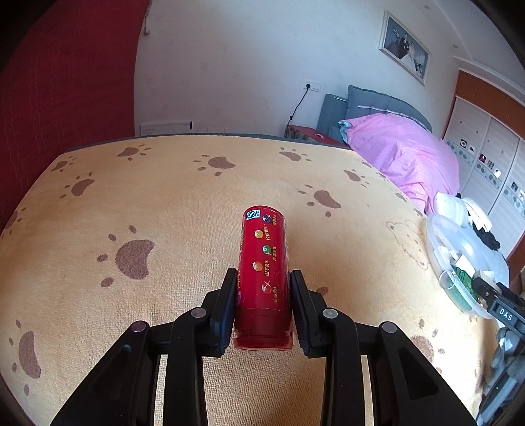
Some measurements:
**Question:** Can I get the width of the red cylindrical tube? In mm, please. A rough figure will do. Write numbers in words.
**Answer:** Twenty-eight millimetres

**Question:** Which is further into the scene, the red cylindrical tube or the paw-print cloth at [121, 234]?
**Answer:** The paw-print cloth

